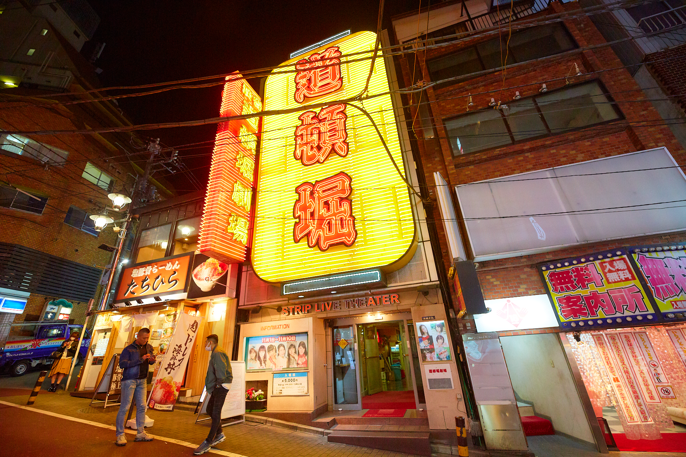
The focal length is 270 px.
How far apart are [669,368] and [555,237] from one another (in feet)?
12.3

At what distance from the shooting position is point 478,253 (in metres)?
7.83

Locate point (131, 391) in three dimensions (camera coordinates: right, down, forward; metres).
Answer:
(-4.22, 3.26, 5.48)

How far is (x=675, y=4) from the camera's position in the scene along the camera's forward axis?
9.18m

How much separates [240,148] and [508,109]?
10.1 metres

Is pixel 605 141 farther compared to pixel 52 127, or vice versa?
pixel 52 127

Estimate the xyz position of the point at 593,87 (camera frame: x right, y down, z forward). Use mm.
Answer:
(8270, -4638, 9055)

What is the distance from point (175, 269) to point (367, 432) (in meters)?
9.87

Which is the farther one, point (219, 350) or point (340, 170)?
point (340, 170)

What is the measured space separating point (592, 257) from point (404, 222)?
4.78 metres

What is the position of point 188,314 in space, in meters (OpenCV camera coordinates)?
(-5.50, 3.07, 9.76)

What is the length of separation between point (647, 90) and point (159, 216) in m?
20.1

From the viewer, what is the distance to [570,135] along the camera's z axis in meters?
8.61

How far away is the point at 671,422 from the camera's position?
628cm

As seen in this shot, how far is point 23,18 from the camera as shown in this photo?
20344 millimetres

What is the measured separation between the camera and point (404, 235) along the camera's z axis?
26.7ft

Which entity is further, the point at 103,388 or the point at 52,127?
the point at 52,127

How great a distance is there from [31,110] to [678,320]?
1272 inches

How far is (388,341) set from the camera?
13.7 metres

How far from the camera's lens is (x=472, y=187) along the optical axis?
8.55 m

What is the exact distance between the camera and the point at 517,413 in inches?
245

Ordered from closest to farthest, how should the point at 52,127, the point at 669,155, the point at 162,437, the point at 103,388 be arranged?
the point at 162,437 → the point at 669,155 → the point at 103,388 → the point at 52,127

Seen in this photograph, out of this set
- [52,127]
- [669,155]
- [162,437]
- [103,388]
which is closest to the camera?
[162,437]
